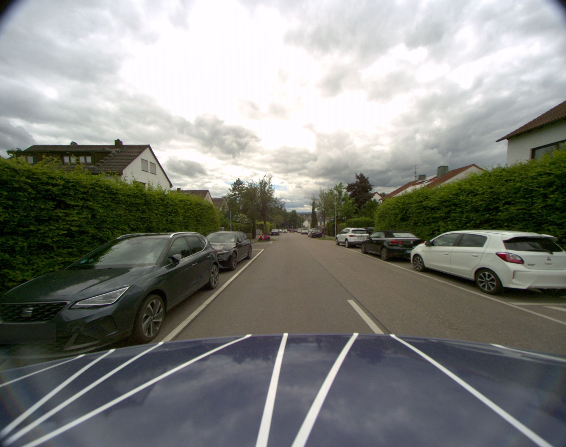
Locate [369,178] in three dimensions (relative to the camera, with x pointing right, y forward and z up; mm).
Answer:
(18995, 45432, 9928)

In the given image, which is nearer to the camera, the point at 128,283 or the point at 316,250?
the point at 128,283

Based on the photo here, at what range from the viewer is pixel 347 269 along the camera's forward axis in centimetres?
836

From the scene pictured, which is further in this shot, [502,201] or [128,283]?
[502,201]

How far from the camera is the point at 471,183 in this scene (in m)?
10.4

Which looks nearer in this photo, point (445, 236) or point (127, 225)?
point (127, 225)

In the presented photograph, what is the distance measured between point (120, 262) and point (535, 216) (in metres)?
11.9

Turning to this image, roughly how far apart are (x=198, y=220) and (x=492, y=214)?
46.6 ft

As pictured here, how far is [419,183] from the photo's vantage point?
113ft

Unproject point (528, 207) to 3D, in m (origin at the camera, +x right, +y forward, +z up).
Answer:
(8.33, 6.91, 0.55)

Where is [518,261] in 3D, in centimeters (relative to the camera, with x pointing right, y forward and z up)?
(496, 426, -81)

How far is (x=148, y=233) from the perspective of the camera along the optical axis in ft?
26.7

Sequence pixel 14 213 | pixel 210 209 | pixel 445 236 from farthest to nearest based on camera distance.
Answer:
pixel 210 209, pixel 445 236, pixel 14 213

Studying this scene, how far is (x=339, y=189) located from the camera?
134 ft

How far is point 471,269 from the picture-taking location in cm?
498

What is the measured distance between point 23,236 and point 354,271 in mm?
9134

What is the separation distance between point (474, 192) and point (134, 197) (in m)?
13.8

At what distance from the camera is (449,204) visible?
10.6m

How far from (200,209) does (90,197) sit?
646 centimetres

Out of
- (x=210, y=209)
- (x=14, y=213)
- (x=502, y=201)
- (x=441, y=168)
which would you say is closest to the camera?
(x=14, y=213)

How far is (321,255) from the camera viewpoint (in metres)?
12.8

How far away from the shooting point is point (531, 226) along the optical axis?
6.84 meters

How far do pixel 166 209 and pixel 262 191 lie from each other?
20621mm
